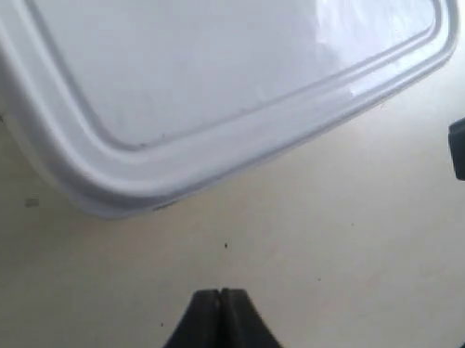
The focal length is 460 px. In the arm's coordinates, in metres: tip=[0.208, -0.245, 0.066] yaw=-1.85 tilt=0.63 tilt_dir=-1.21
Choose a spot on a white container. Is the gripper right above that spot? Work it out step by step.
White container: pixel (135, 101)
Spot straight below the gripper: (123, 279)
Gap right in the image ≈ -0.015 m, ignoring height (the point only appears right of the landing spot because of the viewpoint)
Gap up in the image ≈ 0.060 m
Image right, in the arm's axes = (cos(yaw), sin(yaw)) = (cos(-1.85), sin(-1.85)) = (-0.276, -0.961)
Image up, in the arm's axes = (-sin(yaw), cos(yaw)) = (0.961, -0.276)
Move = gap right * image right + gap up * image up = -0.015 * (-0.276, -0.961) + 0.060 * (0.961, -0.276) = (0.062, -0.002) m
Goal = tip + move = (0.208, -0.245) + (0.062, -0.002) = (0.270, -0.247) m
Length of the move = sqrt(0.062^2 + (-0.002)^2) = 0.062 m
Lined up (within 0.02 m)? 0.062 >= 0.02, so no
